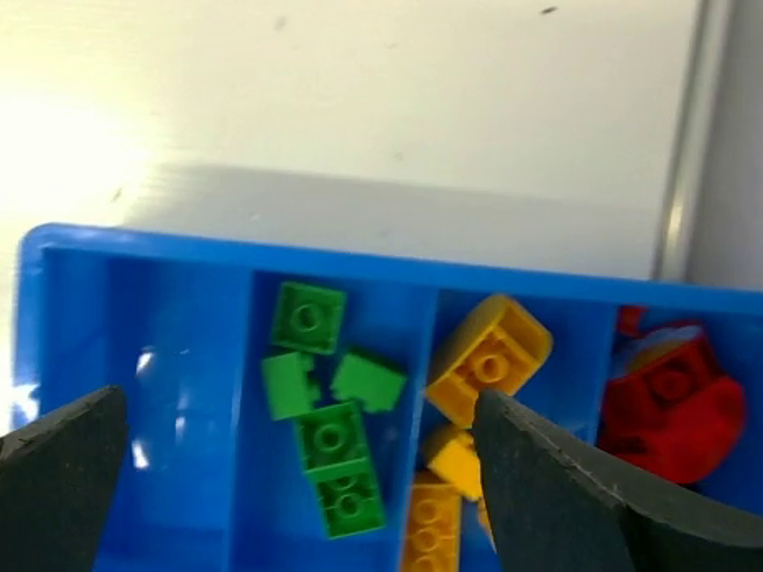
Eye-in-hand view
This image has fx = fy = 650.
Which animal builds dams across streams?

The beaver

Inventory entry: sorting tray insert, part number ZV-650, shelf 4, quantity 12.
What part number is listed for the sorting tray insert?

ZV-650

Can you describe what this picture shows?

A blue divided tray holding toy bricks sorted by colour sits on a pale surface, with two dark gripper fingers reaching in from the bottom corners.

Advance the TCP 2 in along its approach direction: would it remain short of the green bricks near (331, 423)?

Yes.

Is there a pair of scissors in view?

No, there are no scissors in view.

